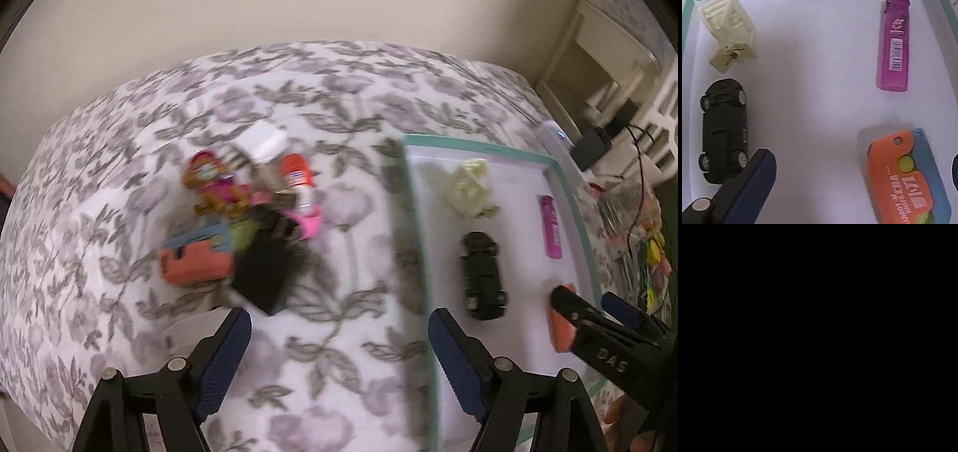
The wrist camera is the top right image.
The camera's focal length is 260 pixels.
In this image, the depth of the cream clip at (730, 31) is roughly 18 cm.
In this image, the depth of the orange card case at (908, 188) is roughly 14 cm.
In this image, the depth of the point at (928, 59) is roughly 18 cm.
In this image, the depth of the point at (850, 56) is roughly 19 cm.
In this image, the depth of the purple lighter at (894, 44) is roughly 18 cm.
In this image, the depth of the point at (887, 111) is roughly 17 cm.
